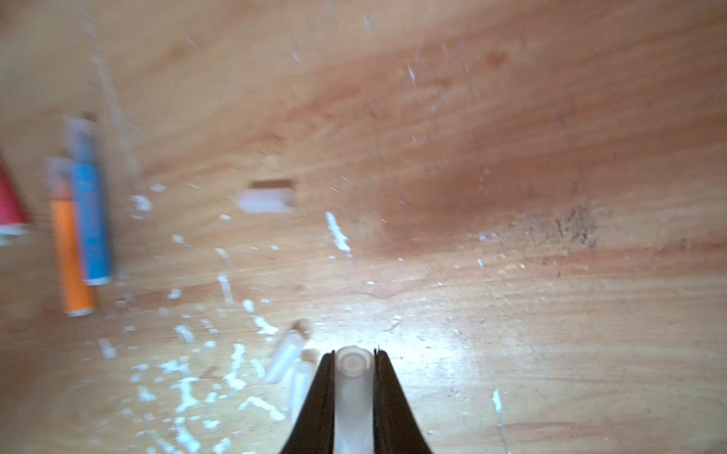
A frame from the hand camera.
Prompt: I'm trying to tell which is farther from the camera, the spot at pixel (247, 130) or the spot at pixel (649, 232).
Response: spot at pixel (247, 130)

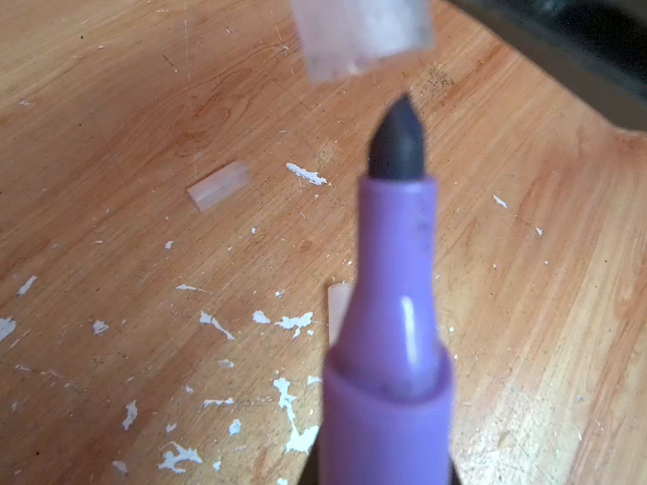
Prompt: I'm trying to tell which is farther from the camera, the spot at pixel (78, 428) or the spot at pixel (214, 128).
Response: spot at pixel (214, 128)

